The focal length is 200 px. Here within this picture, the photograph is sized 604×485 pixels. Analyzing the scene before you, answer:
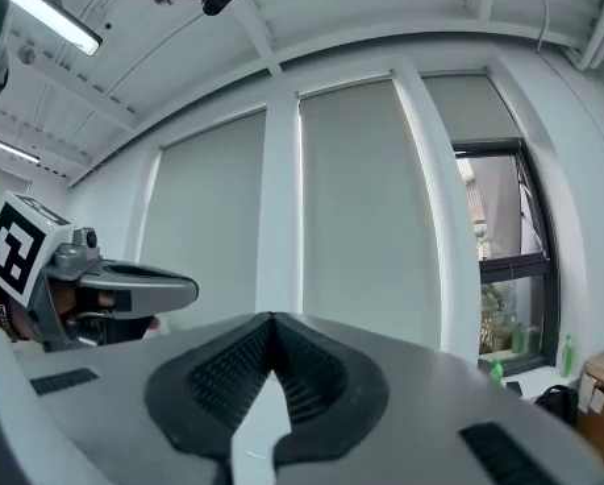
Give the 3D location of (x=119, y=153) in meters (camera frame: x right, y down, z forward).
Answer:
(-2.611, -1.188, 1.960)

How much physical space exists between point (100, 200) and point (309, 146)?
2899 mm

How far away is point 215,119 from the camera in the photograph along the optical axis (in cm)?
152.9

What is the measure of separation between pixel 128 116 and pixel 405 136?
9.097 feet

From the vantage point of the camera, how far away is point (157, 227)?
5.267ft

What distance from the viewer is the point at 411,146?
1.078m

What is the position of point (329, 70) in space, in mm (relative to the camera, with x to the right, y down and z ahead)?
(243, -1242, 1142)

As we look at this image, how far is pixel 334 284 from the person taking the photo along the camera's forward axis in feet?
3.700

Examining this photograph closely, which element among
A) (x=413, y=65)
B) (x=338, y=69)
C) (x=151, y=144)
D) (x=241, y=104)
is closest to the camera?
(x=413, y=65)

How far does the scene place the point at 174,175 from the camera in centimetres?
165.2

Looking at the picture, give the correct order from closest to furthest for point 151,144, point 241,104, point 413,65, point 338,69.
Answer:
point 413,65
point 338,69
point 241,104
point 151,144

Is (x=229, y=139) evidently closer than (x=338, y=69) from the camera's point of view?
No

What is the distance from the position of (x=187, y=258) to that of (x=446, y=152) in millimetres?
1837

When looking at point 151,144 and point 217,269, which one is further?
point 151,144

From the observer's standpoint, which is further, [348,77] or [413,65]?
[348,77]

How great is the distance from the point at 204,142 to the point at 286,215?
4.127 feet

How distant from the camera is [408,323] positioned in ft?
3.181

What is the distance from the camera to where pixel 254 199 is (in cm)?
134.0

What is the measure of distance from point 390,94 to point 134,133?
2690 millimetres

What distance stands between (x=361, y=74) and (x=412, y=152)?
0.748 metres

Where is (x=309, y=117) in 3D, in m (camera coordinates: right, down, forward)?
(0.080, -0.933, 1.327)

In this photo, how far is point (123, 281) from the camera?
13.0cm

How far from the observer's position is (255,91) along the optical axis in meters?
1.306
